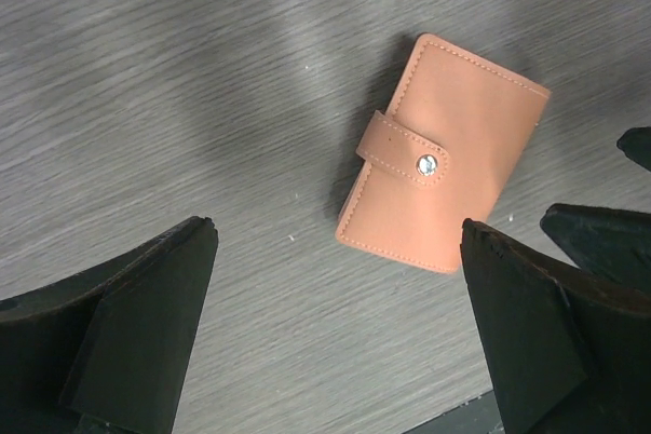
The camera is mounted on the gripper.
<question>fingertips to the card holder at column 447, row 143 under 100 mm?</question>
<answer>yes</answer>
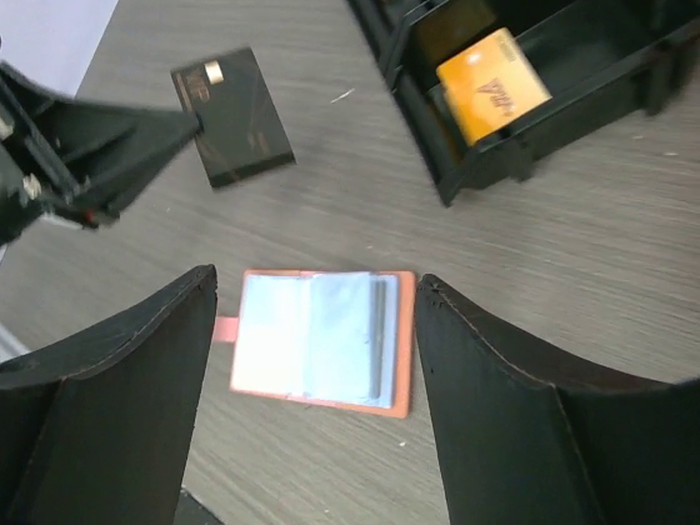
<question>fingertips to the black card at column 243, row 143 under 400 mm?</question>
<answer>yes</answer>
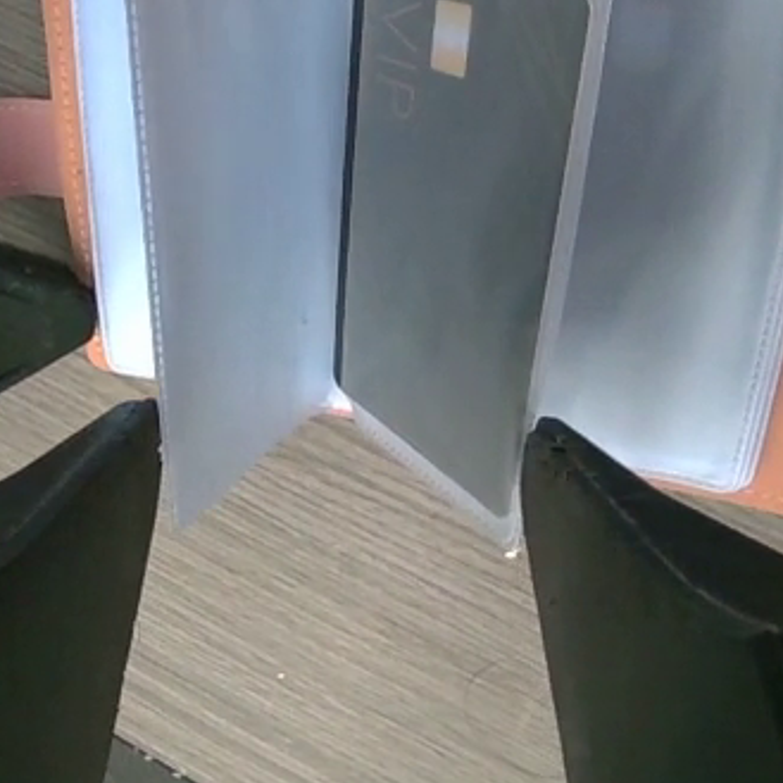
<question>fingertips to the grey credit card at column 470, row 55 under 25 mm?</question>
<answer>no</answer>
